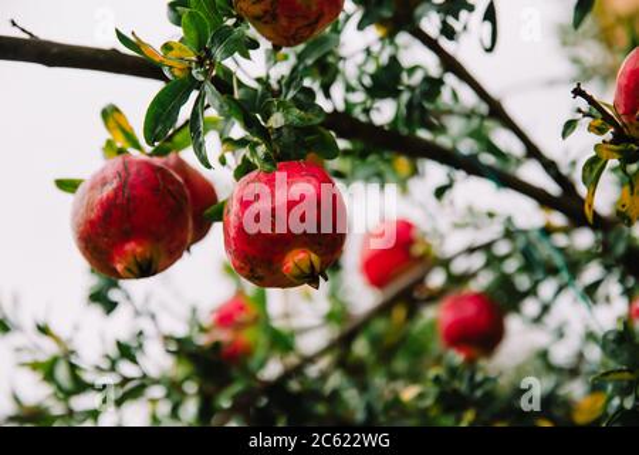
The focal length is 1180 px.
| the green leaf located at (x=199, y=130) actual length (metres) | 0.05 |
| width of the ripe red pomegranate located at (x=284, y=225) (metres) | 0.08 |
